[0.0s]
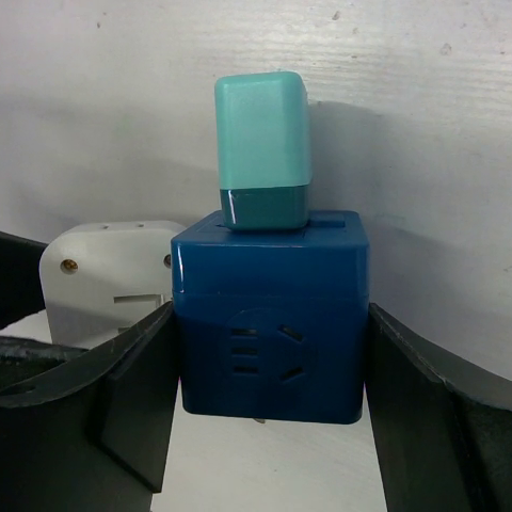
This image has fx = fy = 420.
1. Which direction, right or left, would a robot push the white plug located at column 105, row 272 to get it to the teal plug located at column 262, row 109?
Right
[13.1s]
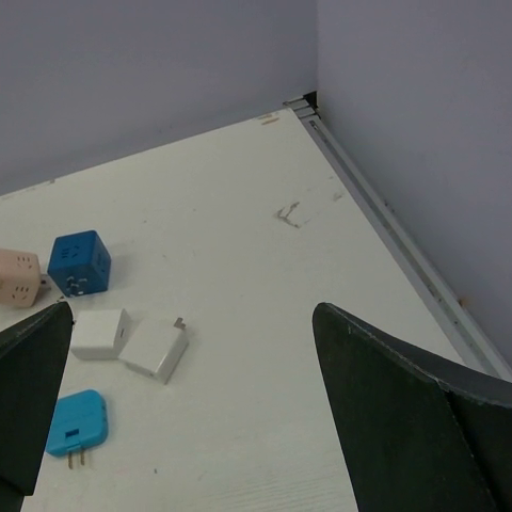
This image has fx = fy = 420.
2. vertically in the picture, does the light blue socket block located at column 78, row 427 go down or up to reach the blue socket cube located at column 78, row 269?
Up
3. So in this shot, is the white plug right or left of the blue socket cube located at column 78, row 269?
Right
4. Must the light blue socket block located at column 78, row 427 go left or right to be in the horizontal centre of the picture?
Right
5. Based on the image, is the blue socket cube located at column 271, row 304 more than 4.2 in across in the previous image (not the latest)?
No
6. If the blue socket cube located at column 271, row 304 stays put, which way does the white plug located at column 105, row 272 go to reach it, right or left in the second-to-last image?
Right
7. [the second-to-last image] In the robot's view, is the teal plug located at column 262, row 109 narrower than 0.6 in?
No
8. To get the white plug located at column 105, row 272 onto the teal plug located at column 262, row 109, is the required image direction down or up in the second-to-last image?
Up
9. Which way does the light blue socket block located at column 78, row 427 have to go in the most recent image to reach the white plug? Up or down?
Up
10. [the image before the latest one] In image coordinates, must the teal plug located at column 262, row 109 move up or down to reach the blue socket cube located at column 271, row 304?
Down
